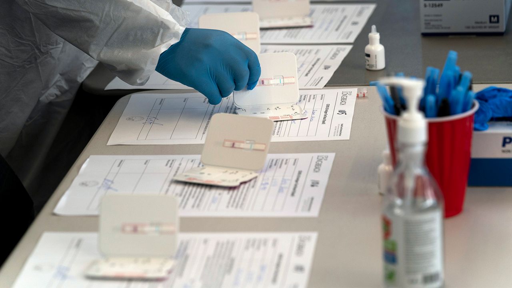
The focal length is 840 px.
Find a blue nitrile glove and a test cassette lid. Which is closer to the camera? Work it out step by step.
Blue nitrile glove: pixel (210, 63), depth ≈ 106.5 cm
Test cassette lid: pixel (139, 225), depth ≈ 77.4 cm
Comparison: 77.4 < 106.5
Answer: test cassette lid
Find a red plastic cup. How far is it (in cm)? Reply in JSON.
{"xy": [444, 154], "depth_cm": 77.7}
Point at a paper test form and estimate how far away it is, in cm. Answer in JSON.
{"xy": [203, 200], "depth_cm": 87.0}
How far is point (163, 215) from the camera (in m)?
0.769
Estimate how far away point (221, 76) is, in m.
1.061
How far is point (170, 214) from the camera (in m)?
0.767
